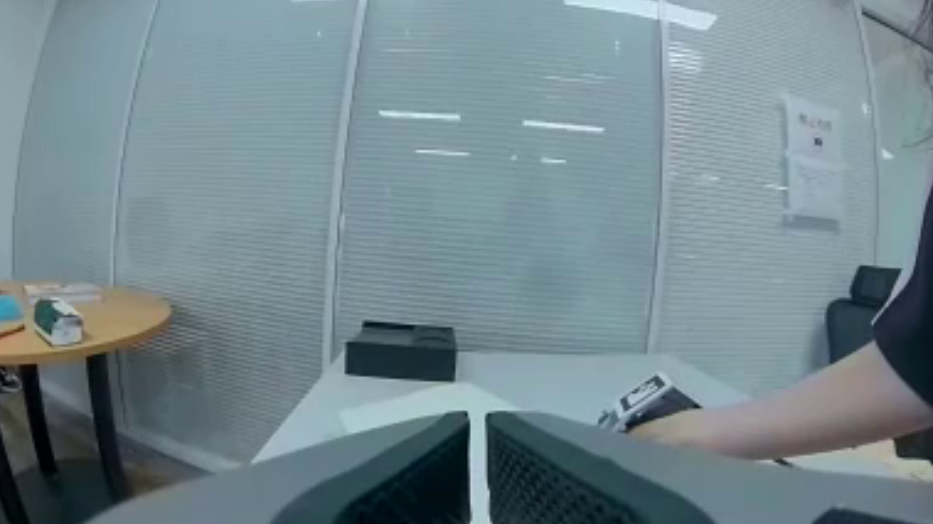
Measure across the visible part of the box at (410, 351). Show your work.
Physical span ≈ 23.3 cm
Endpoints: (349, 347), (454, 355)
Span in pixels = √((454 - 349)² + (355 - 347)²) = 105 px
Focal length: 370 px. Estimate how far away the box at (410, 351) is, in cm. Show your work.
Distance from the camera = focal length · physical span / span in pixels = 370 · 23.3 / 105 = 82.1 cm
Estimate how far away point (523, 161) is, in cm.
114.1
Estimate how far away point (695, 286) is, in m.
1.110
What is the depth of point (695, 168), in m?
1.110
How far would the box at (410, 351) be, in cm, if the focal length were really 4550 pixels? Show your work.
Distance from the camera = focal length · physical span / span in pixels = 4550 · 23.3 / 105 = 1009.7 cm
